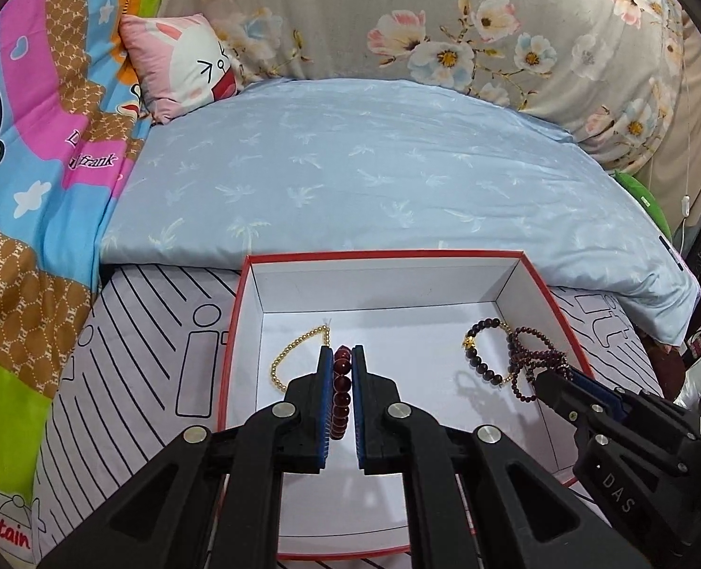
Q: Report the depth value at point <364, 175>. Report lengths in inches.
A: 13.6in
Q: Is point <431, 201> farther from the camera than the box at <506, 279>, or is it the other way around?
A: point <431, 201>
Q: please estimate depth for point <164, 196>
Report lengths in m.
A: 0.291m
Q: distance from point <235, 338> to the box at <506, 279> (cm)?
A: 22.7cm
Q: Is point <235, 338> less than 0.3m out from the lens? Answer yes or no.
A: yes
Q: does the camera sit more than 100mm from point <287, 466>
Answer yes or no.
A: no
